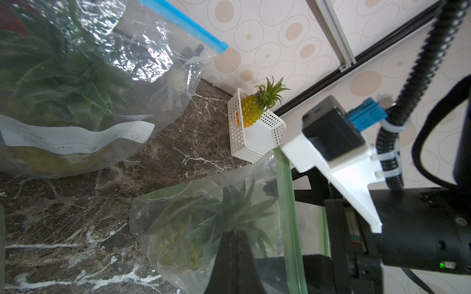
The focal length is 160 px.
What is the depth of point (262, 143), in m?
0.761
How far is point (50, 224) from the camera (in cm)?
24.2
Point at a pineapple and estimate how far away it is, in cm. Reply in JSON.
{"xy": [260, 101], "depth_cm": 59.0}
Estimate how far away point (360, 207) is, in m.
0.115
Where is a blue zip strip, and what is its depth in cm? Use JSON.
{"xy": [162, 10], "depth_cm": 14.3}
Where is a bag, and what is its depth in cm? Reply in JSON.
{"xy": [103, 64], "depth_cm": 13.9}
